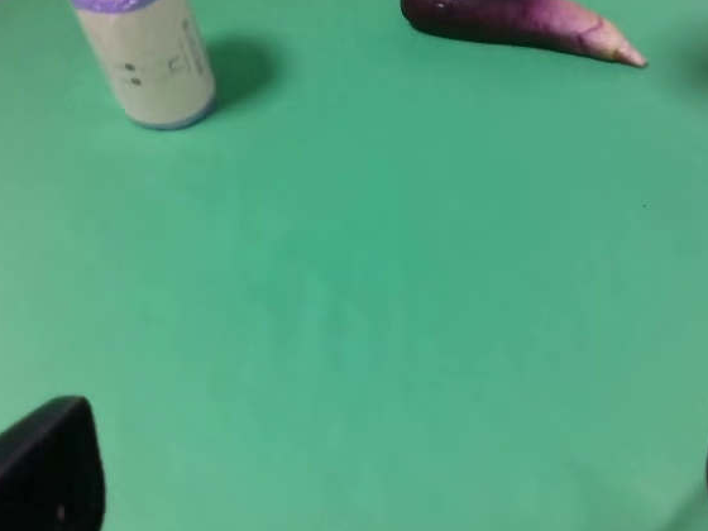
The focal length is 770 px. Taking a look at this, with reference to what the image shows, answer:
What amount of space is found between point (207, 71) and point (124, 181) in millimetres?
90

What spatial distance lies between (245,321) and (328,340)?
0.160 ft

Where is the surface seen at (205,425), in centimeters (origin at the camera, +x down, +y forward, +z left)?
(8.5, 41.2, 7.9)

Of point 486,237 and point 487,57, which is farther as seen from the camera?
point 487,57

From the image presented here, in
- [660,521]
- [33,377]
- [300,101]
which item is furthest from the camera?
[300,101]

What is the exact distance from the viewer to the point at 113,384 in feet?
1.40

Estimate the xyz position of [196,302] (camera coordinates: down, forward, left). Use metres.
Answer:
(0.022, 0.448, 0.091)

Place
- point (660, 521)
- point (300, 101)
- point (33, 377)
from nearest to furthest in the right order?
1. point (660, 521)
2. point (33, 377)
3. point (300, 101)

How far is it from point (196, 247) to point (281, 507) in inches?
6.43

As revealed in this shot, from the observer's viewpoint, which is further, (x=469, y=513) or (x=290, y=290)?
(x=290, y=290)

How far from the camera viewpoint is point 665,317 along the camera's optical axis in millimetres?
431

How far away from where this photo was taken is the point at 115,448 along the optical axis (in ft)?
1.34

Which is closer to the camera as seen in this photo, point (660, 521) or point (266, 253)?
point (660, 521)

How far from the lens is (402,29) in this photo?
1.794ft

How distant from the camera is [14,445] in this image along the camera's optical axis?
0.10 metres

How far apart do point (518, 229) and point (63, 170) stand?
0.29m

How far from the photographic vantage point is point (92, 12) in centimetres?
42.7

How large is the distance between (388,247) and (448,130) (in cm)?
9.6

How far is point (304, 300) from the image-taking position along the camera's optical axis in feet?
1.46

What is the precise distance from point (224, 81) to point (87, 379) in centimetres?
22.2

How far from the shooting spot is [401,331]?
1.422ft

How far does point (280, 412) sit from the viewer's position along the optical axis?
414 mm

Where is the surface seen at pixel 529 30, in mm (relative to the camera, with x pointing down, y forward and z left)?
(-160, 521, -119)
